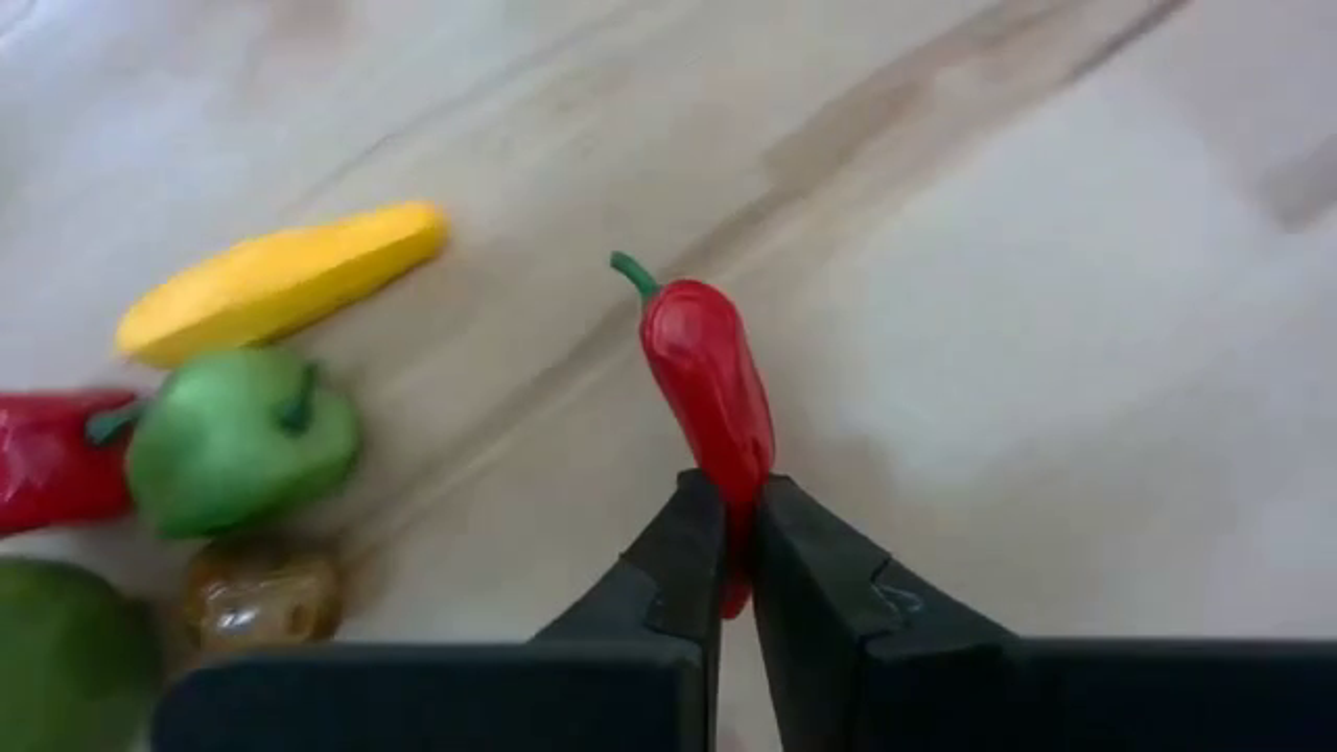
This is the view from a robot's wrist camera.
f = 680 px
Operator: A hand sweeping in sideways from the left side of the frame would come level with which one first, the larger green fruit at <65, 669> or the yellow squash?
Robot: The larger green fruit
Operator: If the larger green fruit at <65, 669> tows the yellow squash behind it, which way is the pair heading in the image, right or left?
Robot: Left
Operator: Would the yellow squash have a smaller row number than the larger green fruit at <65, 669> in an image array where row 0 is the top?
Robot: Yes
